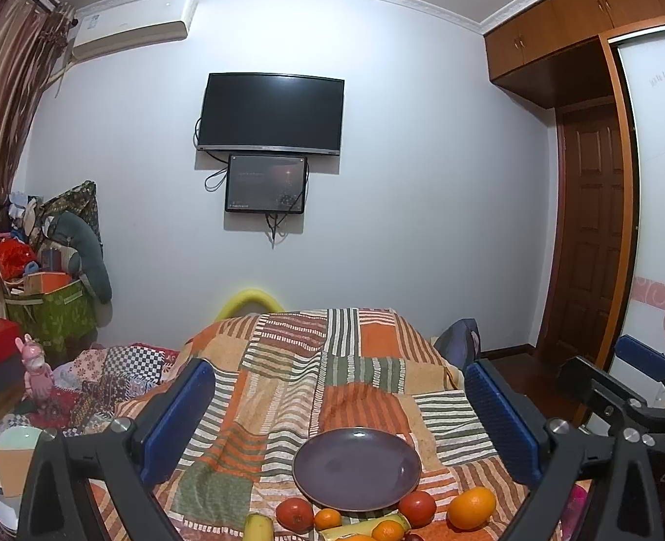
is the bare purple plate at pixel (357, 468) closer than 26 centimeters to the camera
No

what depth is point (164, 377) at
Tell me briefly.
Roughly 79 centimeters from the viewpoint.

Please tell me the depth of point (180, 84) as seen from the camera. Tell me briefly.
About 125 centimeters.

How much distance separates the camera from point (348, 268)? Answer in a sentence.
The depth is 161 centimeters.

